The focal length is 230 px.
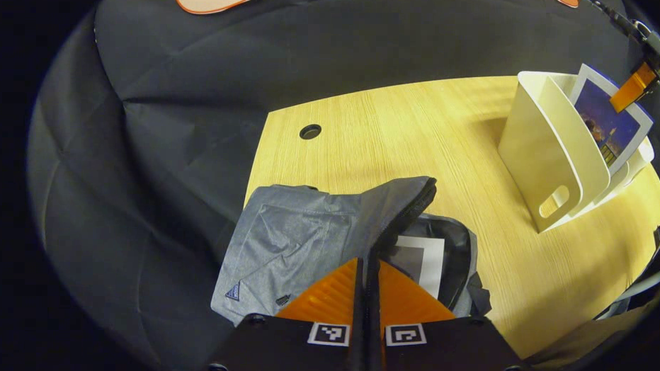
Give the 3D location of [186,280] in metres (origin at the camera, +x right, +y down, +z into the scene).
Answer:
(-0.507, 0.374, 0.598)

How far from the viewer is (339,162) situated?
0.48m

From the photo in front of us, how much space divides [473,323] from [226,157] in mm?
816

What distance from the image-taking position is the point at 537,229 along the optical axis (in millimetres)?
267

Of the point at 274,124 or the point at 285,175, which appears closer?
the point at 285,175

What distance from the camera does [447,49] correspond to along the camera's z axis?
0.44m

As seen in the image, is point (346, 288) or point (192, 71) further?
point (192, 71)

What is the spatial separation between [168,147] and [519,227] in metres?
0.96

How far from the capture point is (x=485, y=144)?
397mm

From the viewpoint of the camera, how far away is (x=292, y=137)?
57.4cm

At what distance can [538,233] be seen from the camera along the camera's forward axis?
0.26 meters

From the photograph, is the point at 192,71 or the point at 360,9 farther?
the point at 192,71

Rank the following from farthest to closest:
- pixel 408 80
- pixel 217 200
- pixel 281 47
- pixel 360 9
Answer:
pixel 217 200
pixel 408 80
pixel 281 47
pixel 360 9

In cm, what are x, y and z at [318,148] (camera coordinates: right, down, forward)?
(-2.9, -9.9, 52.6)

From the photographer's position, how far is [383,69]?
523 mm

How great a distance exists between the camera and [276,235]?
37.3cm

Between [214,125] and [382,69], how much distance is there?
55.6 centimetres

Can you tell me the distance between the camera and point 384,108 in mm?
540

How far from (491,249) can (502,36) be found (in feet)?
2.06

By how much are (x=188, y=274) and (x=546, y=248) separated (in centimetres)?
99.9

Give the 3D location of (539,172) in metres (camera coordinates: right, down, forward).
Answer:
(0.325, -0.017, 0.241)

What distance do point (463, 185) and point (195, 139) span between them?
0.78 metres

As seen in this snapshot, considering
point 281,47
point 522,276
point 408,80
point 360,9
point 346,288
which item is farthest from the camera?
point 408,80
